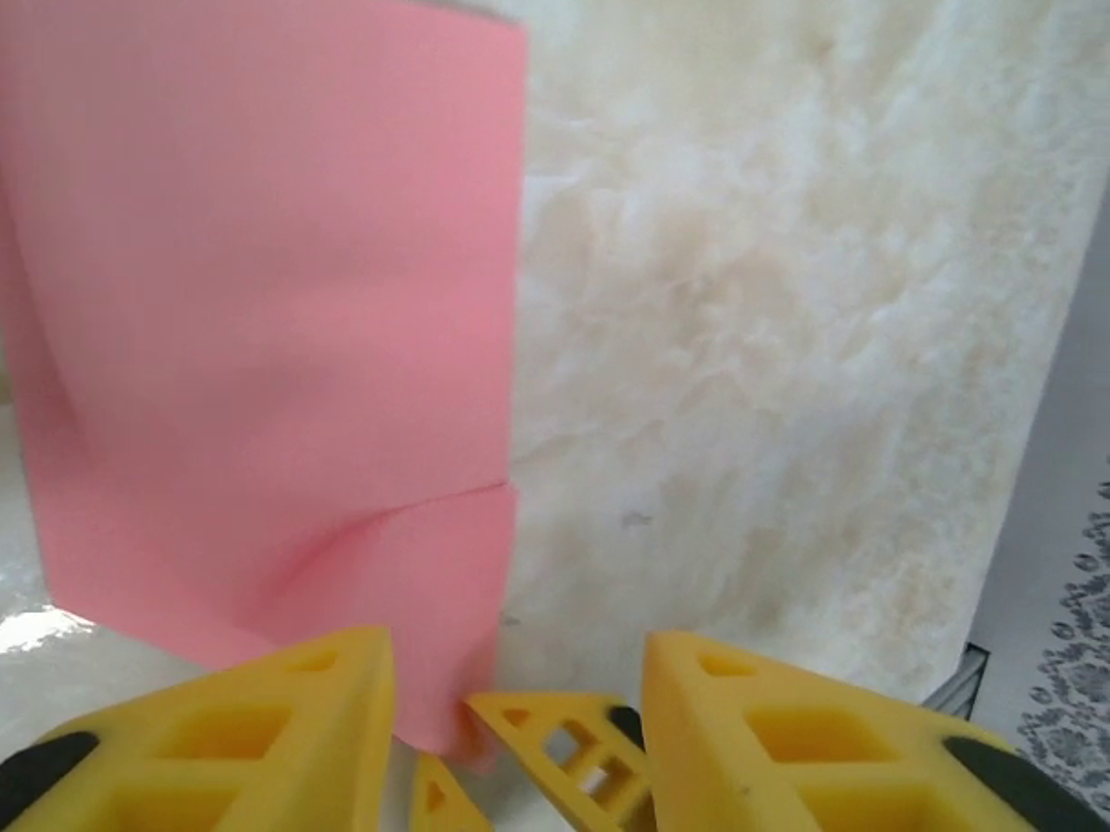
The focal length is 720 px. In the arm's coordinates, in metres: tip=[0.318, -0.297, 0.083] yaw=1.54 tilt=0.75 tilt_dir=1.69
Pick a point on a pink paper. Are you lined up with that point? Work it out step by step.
Pink paper: at (245, 169)
Spot straight below the gripper: (290, 491)
Error right in the picture ≈ -0.001 m
Error up in the picture ≈ 0.060 m
Picture right, in the arm's axes = (cos(yaw), sin(yaw)) = (cos(1.54), sin(1.54)) = (0.031, 1.000)
Picture up, in the arm's axes = (-sin(yaw), cos(yaw)) = (-1.000, 0.031)
Move = error right × picture right + error up × picture up = -0.001 × (0.031, 1.000) + 0.060 × (-1.000, 0.031) = (-0.060, 0.001) m
New position = tip + move = (0.318, -0.297) + (-0.060, 0.001) = (0.258, -0.296) m
Length of the move = √((-0.060)² + 0.001²) = 0.060 m
Lined up (within 0.02 m)? 0.060 ≥ 0.02, so no
